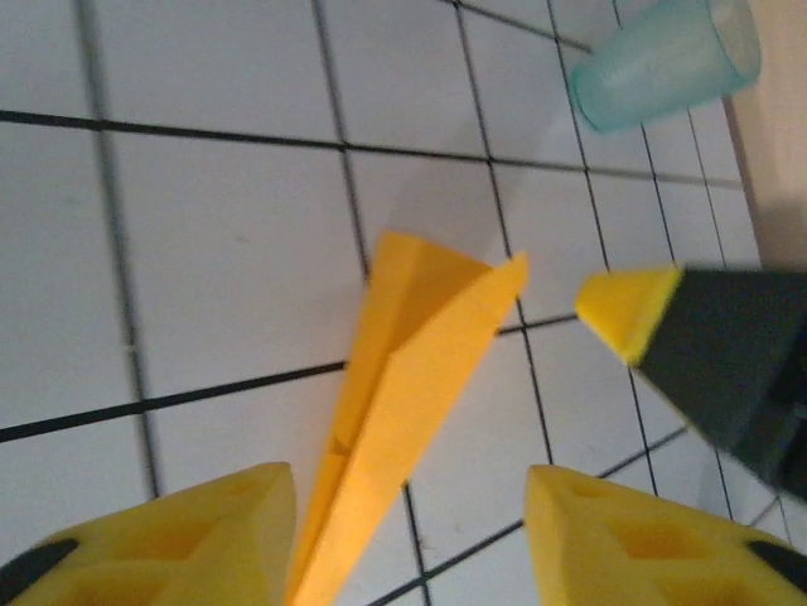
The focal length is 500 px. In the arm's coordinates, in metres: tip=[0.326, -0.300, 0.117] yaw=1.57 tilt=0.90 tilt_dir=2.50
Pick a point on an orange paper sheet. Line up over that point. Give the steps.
Orange paper sheet: at (435, 306)
Where the gripper would land: (221, 453)
Error right in the picture ≈ 0.091 m
Error up in the picture ≈ 0.064 m
Picture right, in the arm's axes = (cos(yaw), sin(yaw)) = (cos(1.57), sin(1.57)) = (0.001, 1.000)
Picture up, in the arm's axes = (-sin(yaw), cos(yaw)) = (-1.000, 0.001)
Move = error right × picture right + error up × picture up = 0.091 × (0.001, 1.000) + 0.064 × (-1.000, 0.001) = (-0.064, 0.091) m
Target = tip + move = (0.326, -0.300) + (-0.064, 0.091) = (0.262, -0.209) m
Distance to move = √((-0.064)² + 0.091²) = 0.111 m
Lined up already (within 0.02 m)? 0.111 ≥ 0.02, so no
